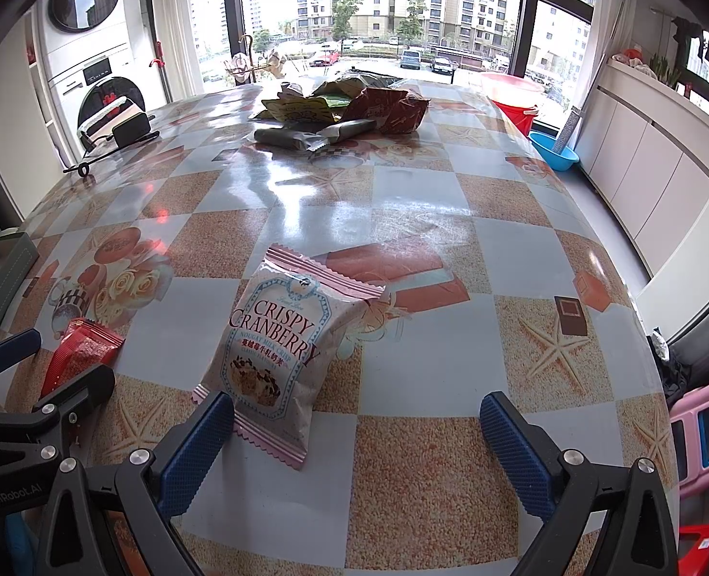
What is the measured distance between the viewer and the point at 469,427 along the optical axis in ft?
0.339

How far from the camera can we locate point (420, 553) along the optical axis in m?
0.072

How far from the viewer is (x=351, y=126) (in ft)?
0.811

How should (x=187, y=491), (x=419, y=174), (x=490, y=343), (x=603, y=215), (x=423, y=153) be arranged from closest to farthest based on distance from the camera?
(x=187, y=491), (x=490, y=343), (x=419, y=174), (x=423, y=153), (x=603, y=215)

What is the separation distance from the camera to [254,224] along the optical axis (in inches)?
7.08

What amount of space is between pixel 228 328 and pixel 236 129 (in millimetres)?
294

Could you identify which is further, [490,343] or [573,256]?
[573,256]

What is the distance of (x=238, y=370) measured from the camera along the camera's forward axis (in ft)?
0.351

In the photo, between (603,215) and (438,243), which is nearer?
(438,243)

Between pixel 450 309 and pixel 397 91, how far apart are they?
0.830 ft

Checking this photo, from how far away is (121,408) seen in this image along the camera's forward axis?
104 mm

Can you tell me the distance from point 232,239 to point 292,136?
0.411 feet

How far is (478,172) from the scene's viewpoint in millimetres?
224

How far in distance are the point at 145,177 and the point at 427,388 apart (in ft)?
1.080

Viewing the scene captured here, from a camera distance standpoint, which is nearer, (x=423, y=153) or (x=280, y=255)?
(x=280, y=255)

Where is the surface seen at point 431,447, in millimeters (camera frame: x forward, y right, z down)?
(100, 30, 61)

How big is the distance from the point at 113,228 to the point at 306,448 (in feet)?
0.805

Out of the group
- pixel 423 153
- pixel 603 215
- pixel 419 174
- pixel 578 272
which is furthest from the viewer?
pixel 603 215

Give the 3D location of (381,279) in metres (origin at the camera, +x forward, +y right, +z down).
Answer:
(0.150, 0.014, -0.004)

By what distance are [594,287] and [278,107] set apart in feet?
1.037

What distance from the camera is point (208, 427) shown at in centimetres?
8.5

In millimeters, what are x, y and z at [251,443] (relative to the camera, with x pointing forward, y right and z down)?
(100, -41, 60)

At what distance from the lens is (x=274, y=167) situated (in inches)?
8.97
